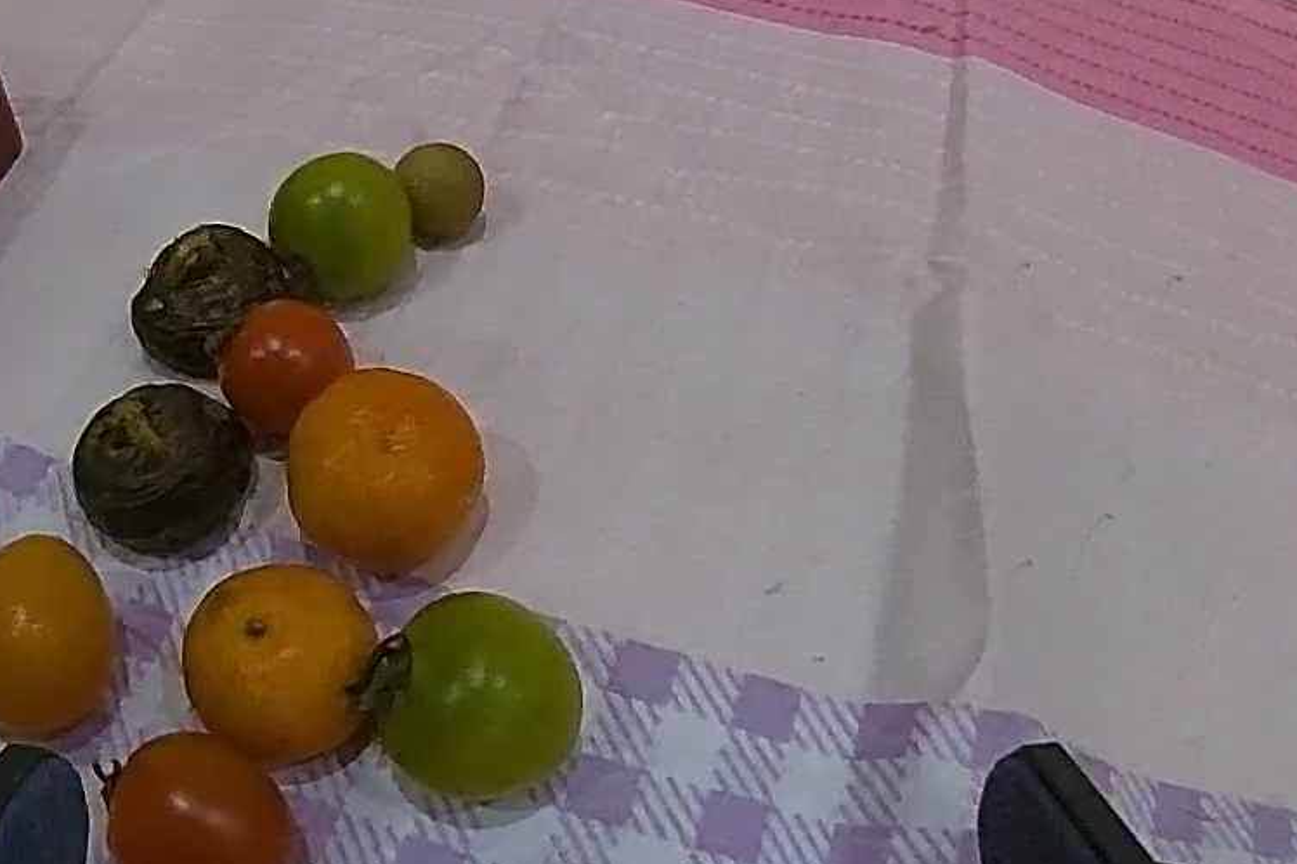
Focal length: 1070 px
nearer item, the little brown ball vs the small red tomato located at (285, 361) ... small red tomato
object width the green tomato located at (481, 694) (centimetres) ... 4
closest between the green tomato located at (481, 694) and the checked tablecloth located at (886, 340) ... green tomato
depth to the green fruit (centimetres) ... 25
